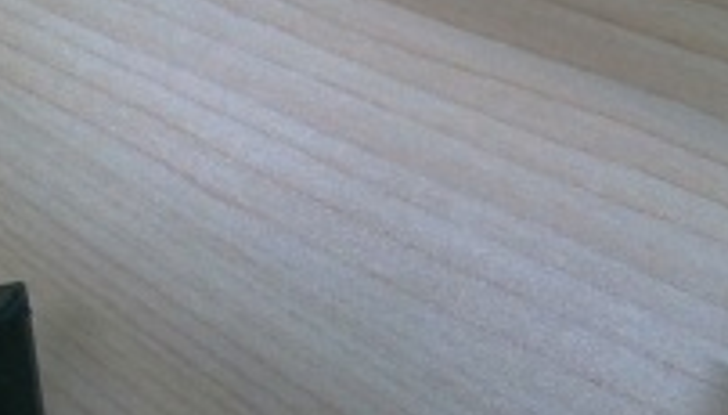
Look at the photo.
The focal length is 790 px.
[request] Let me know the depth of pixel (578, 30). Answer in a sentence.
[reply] Looking through the camera, pixel (578, 30) is about 129 millimetres away.
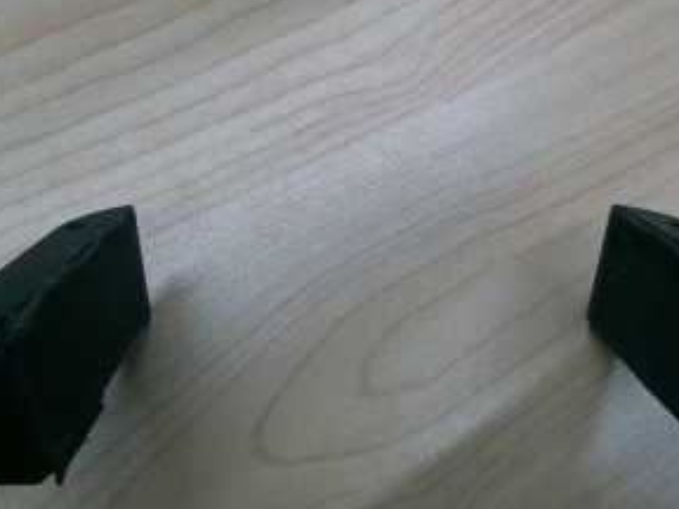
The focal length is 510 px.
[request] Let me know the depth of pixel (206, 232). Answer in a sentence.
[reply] Looking through the camera, pixel (206, 232) is about 107 millimetres away.
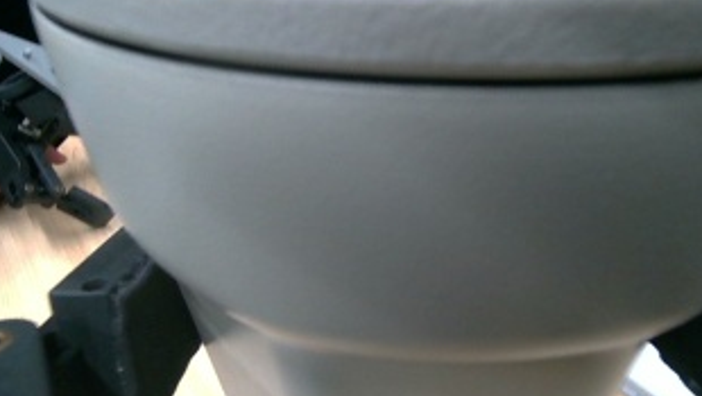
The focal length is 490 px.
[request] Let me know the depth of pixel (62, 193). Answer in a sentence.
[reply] Looking through the camera, pixel (62, 193) is about 387 millimetres away.
